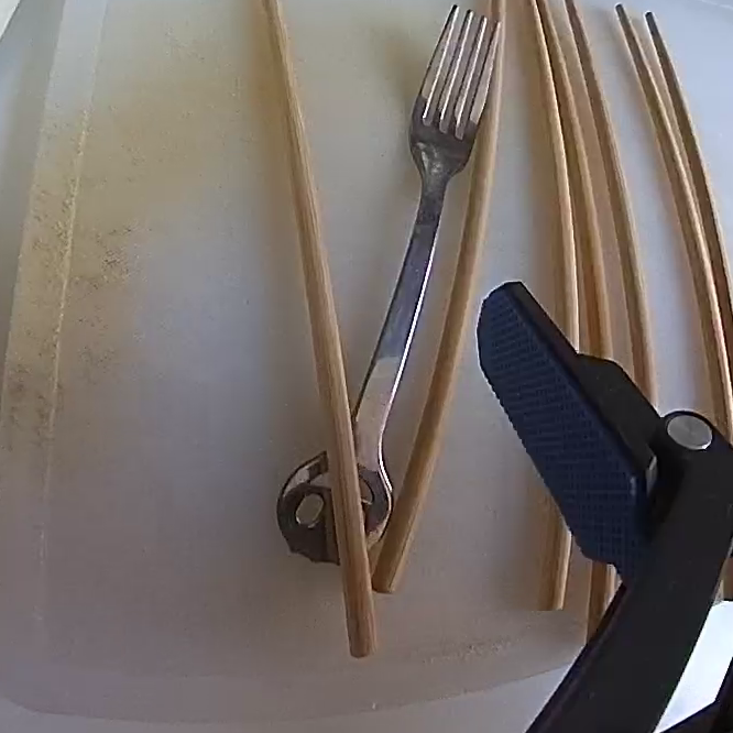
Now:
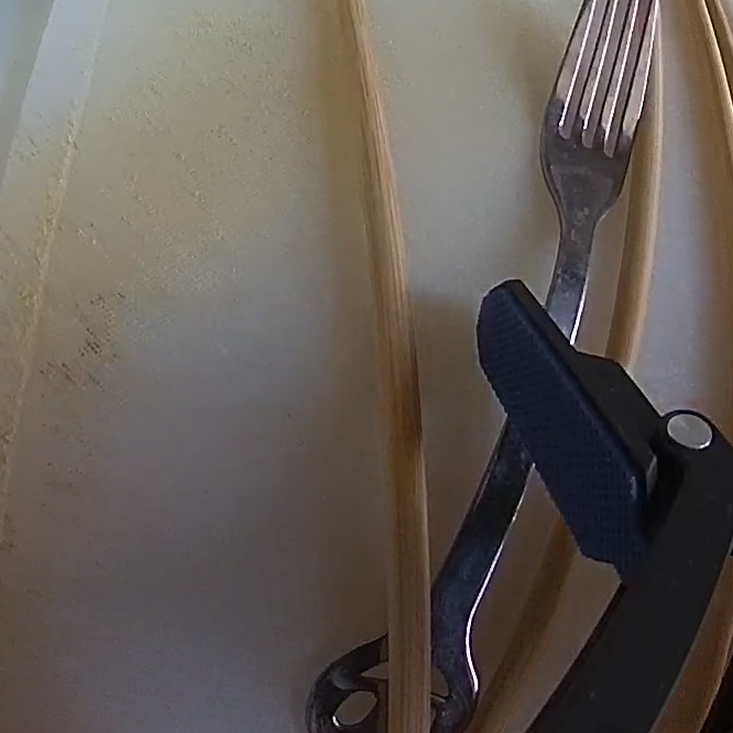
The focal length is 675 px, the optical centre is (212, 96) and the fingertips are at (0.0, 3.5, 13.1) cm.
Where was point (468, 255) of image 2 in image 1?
[359, 201]
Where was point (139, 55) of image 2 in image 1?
[128, 64]
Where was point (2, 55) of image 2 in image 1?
[19, 60]
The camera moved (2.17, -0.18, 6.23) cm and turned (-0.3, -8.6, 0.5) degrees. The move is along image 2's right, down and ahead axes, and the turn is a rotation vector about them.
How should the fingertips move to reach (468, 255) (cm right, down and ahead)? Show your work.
Match in image 1: (359, 201)
Lens distortion: too large to triangulate
Depth ≈ 12.2 cm
Right of the camera ≈ 5.0 cm
Down from the camera ≈ 3.1 cm
From the fingertips = (right, down, depth) − fingertips = (5.0, 3.1, 12.2) − (0.0, 3.5, 13.1) = (5.0, -0.4, -0.9) cm
Is that point where the fingertips would close? maybe
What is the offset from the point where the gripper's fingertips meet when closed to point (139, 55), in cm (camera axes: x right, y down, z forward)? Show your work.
Match in image 1: (128, 64)
Lens distortion: small
Corrected for the turn = (128, 64) rotated by (0.3, 8.6, -0.5) degrees = (229, 61)
Disparity in x = 229 − 139 = 90 px
Pixels from centre = 229 − 212 = 17 px
Depth = (focal length × move right − pixels from centre × move ahead) ÷ disparity = (675 × 2.17 − 17 × 6.23) ÷ 90 = (1464.75 − 105.91) ÷ 90 = 1358.84 ÷ 90 = 15.1 cm
Right of the camera = (x − centre x) × depth ÷ focal length = (139 − 212) × 15.1 ÷ 675 = -1.6 cm
Down from the camera = (y − centre y) × depth ÷ focal length = (55 − 96) × 15.1 ÷ 675 = -0.9 cm
From the fingertips = (right, down, depth) − fingertips = (-1.6, -0.9, 15.1) − (0.0, 3.5, 13.1) = (-1.6, -4.4, 2.0) cm
Is that point where the fingertips would close? no
